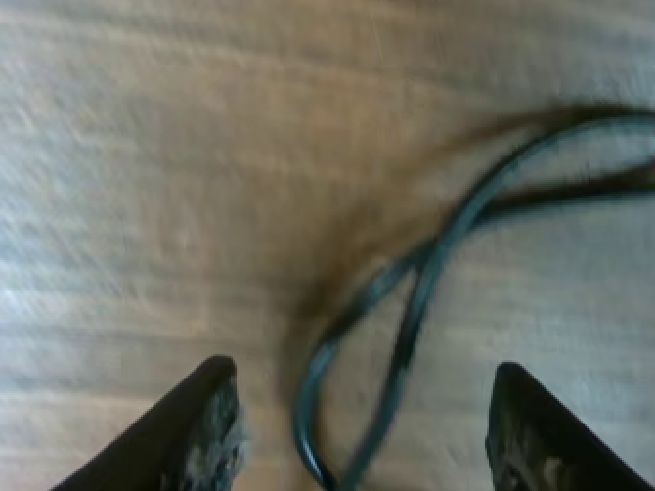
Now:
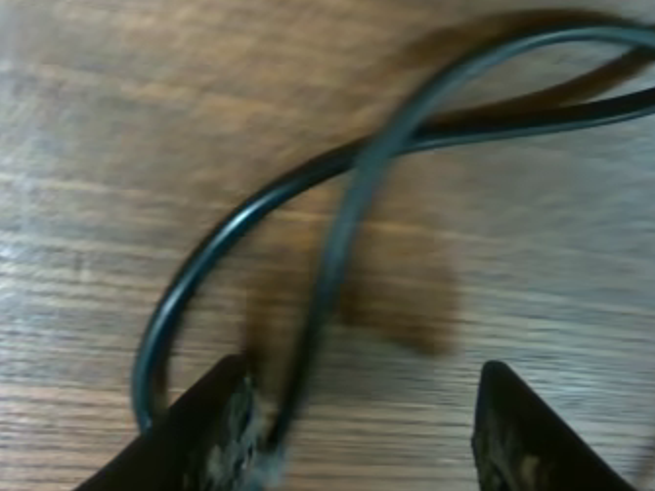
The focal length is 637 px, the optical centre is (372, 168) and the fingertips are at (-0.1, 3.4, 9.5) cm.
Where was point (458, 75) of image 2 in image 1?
[520, 162]
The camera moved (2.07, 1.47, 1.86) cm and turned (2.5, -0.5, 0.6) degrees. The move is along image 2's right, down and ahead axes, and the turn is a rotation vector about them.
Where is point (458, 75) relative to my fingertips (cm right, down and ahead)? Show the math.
In image 1: (520, 162)
Lens distortion: small
Corrected for the turn = (520, 162) rotated by (-2.5, 0.5, -0.6) degrees = (526, 188)
Shift in y = 188 − 75 = 113 px
Pixels from centre = 188 − 168 = 20 px
Depth = (focal length × move down − pixels from centre × move ahead) ÷ shift = (637 × 1.47 − 20 × 1.86) ÷ 113 = (936.39 − 37.2) ÷ 113 = 899.19 ÷ 113 = 8.0 cm
Right of the camera = (x − centre x) × depth ÷ focal length = (458 − 372) × 8.0 ÷ 637 = 1.1 cm
Down from the camera = (y − centre y) × depth ÷ focal length = (75 − 168) × 8.0 ÷ 637 = -1.2 cm
Offset = (right, down, depth) − fingertips = (1.1, -1.2, 8.0) − (-0.1, 3.4, 9.5) = (1.2, -4.6, -1.5) cm
Between the fingers? no
